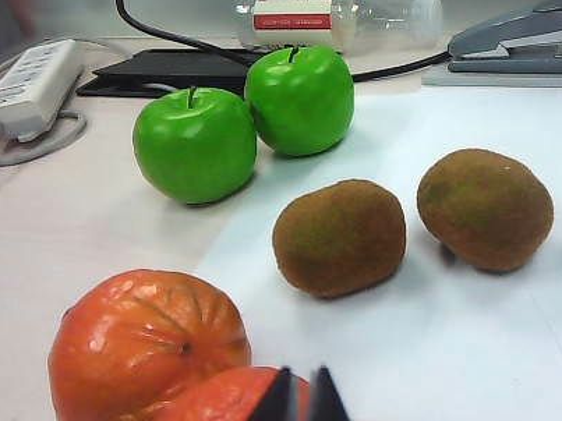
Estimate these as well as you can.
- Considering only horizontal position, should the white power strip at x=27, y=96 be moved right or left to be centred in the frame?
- right
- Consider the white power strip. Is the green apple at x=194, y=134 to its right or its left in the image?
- right
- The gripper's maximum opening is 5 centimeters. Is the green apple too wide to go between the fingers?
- yes
